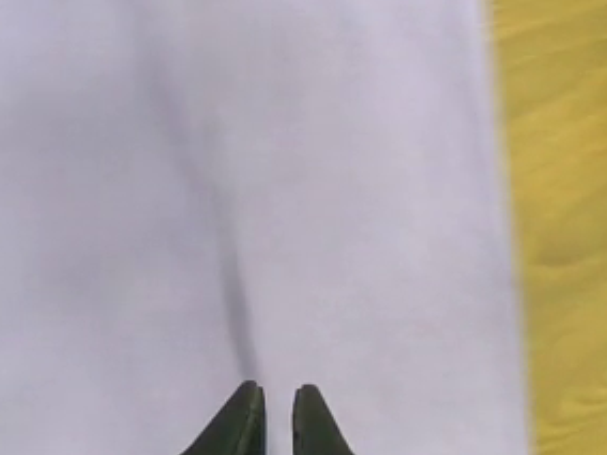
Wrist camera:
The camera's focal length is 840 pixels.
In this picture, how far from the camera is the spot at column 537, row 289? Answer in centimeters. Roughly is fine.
34 cm
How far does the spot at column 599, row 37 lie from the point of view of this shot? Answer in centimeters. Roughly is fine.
35 cm
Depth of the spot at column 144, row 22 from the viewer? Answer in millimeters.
256 mm
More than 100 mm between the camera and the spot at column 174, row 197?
yes
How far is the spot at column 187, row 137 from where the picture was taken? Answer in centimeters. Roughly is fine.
26 cm
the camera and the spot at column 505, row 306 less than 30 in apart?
yes
